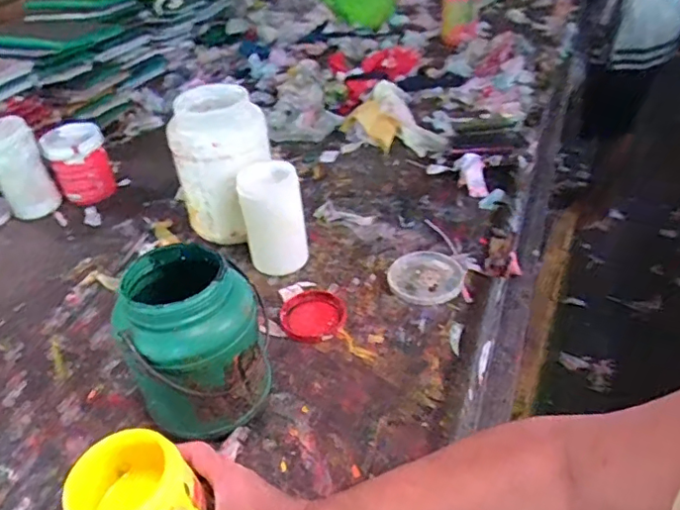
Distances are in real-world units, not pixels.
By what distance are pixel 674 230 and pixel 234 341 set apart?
2.223m

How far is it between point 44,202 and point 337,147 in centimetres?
60.9

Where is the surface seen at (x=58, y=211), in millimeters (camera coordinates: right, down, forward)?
(-571, -89, 1120)

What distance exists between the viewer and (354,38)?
5.437 feet

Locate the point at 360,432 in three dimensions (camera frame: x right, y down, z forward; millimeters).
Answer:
(25, 214, 672)

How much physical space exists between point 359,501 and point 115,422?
379mm

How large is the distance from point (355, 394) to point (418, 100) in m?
0.886

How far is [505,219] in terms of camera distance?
3.364 feet

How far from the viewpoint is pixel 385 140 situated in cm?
121.6

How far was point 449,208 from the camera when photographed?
102.6 cm

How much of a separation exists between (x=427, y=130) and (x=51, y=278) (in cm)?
80.3

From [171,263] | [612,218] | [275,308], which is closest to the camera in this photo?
[171,263]

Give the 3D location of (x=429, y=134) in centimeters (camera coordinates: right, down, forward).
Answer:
(18.8, -25.5, 121.9)

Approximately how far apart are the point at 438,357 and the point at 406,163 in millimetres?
497

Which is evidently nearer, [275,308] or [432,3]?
[275,308]

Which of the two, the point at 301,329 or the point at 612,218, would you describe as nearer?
the point at 301,329

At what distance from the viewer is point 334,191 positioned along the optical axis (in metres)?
1.085

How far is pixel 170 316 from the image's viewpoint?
1.892ft

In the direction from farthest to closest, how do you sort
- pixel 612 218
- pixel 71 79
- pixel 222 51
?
pixel 612 218, pixel 222 51, pixel 71 79

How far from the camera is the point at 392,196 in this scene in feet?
3.546

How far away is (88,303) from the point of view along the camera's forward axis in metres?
0.888

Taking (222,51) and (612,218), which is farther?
(612,218)

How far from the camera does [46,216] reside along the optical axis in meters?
1.107
